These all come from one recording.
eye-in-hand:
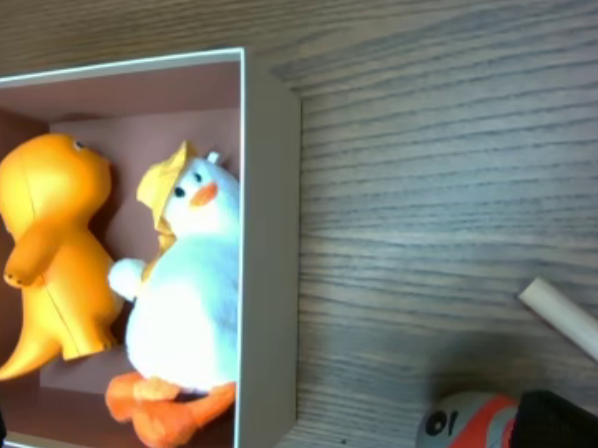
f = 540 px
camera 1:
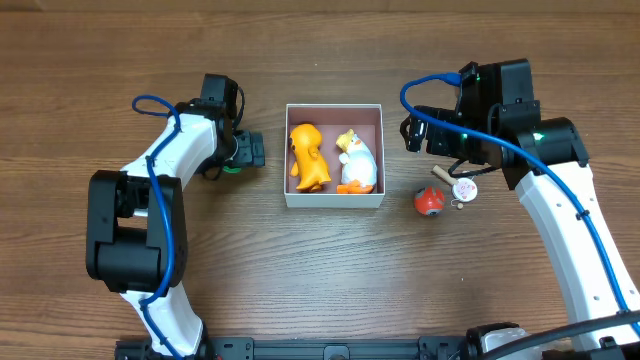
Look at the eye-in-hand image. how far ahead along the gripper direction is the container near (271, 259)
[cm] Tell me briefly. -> About 16.6 cm along the axis.
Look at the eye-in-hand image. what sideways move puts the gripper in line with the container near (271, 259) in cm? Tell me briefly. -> I'd say 1.0 cm to the right.
